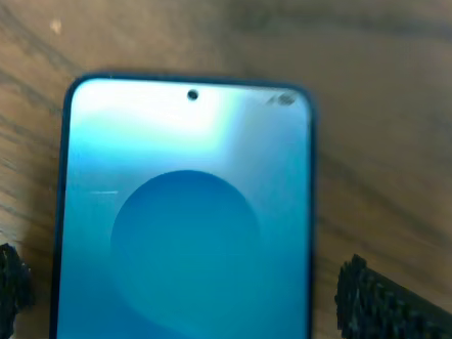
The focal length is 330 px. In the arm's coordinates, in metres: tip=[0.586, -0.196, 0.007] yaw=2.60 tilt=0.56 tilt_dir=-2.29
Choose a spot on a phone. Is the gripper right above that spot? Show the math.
Phone: at (185, 235)
Going straight down, the gripper lands at: (178, 278)
Error right in the picture ≈ 0.003 m
Error up in the picture ≈ 0.012 m
Picture right, in the arm's axes = (cos(yaw), sin(yaw)) = (cos(2.60), sin(2.60)) = (-0.857, 0.516)
Picture up, in the arm's axes = (-sin(yaw), cos(yaw)) = (-0.516, -0.857)
Move = error right * picture right + error up * picture up = 0.003 * (-0.857, 0.516) + 0.012 * (-0.516, -0.857) = (-0.009, -0.009) m
New position = tip + move = (0.586, -0.196) + (-0.009, -0.009) = (0.577, -0.205) m
Distance to move = sqrt((-0.009)^2 + (-0.009)^2) = 0.013 m
Lined up (within 0.02 m)? 0.013 < 0.02, so yes
